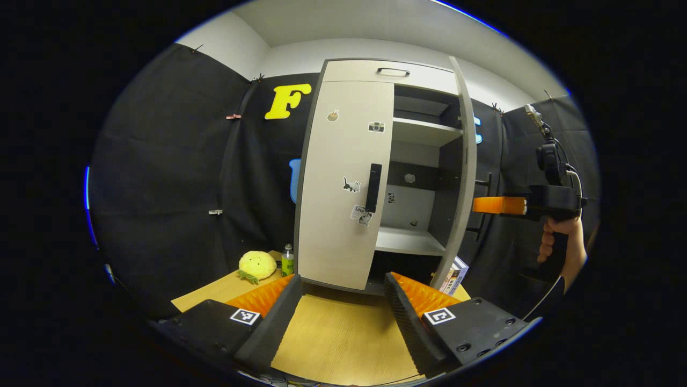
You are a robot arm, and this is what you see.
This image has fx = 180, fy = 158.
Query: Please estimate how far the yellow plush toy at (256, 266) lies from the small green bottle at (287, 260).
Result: 15.2 cm
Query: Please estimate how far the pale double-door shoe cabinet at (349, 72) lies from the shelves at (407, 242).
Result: 72.5 cm
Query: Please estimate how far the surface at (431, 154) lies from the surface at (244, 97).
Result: 125.0 cm
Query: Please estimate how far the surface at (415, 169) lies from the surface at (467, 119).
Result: 39.3 cm
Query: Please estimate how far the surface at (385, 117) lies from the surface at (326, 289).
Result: 80.7 cm
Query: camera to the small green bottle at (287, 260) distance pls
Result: 69.5 cm
